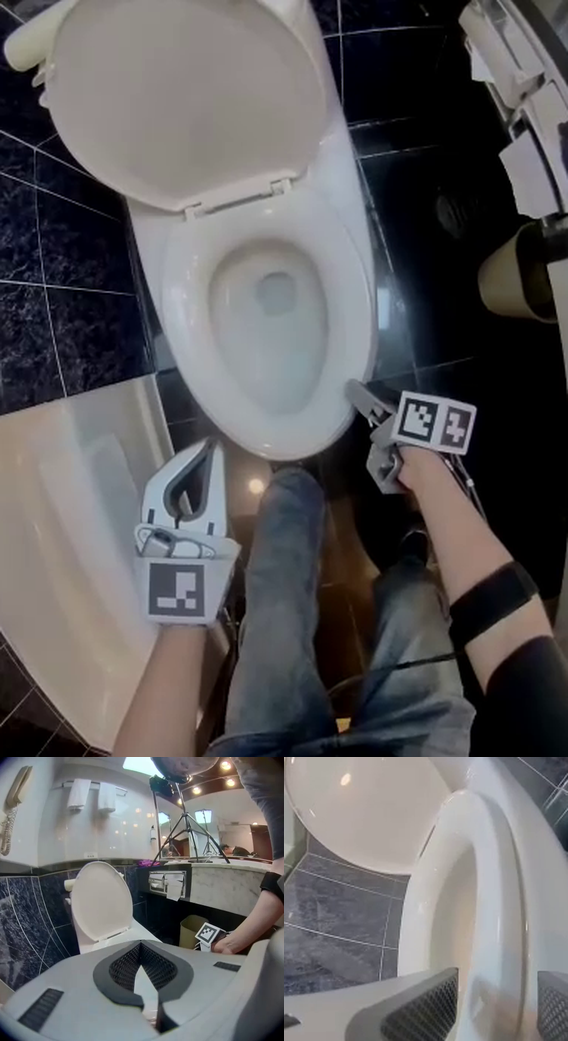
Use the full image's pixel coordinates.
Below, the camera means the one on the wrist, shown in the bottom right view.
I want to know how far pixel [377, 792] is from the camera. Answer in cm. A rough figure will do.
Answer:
41 centimeters.
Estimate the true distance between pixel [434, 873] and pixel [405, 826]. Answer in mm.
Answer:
142 millimeters.
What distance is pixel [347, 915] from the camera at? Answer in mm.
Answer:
727 millimeters.
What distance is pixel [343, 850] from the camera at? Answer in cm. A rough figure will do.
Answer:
54 centimeters.
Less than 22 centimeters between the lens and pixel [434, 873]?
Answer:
No.
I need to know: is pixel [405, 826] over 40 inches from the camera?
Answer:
No.
